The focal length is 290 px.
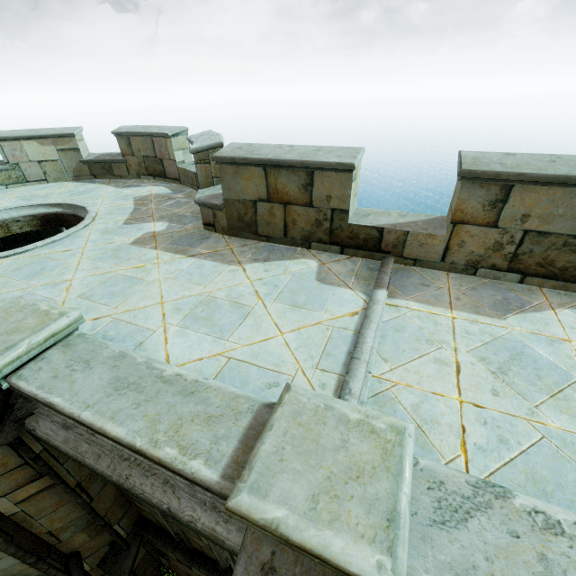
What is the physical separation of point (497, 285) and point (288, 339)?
308 cm

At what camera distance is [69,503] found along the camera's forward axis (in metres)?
4.53

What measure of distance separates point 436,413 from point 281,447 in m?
1.44

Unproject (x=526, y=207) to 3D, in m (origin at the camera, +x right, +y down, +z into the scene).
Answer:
(2.94, -0.99, 3.55)

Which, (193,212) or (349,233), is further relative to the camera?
(193,212)

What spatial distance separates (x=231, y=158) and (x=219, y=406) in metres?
3.84

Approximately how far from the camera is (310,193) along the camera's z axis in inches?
179

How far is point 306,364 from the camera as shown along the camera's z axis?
2.94m

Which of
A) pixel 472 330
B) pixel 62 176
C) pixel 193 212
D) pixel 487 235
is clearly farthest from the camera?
pixel 62 176

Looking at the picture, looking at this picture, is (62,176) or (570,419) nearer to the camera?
(570,419)

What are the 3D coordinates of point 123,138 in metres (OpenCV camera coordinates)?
(-5.17, -4.72, 9.06)

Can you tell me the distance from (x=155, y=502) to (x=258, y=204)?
4.21 m

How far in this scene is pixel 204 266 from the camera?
183 inches

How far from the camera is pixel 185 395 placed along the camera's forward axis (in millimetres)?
2479

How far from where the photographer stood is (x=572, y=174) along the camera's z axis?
320cm

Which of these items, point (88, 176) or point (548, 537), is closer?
point (548, 537)

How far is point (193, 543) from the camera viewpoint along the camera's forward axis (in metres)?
4.91

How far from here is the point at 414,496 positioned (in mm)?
1824

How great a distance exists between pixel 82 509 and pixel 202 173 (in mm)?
6339

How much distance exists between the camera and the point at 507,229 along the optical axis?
3.75 metres

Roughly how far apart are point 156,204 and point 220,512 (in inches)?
275

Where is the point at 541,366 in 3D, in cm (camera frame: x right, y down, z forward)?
(250, 78, 284)

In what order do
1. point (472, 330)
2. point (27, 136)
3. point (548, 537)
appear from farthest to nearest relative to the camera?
1. point (27, 136)
2. point (472, 330)
3. point (548, 537)
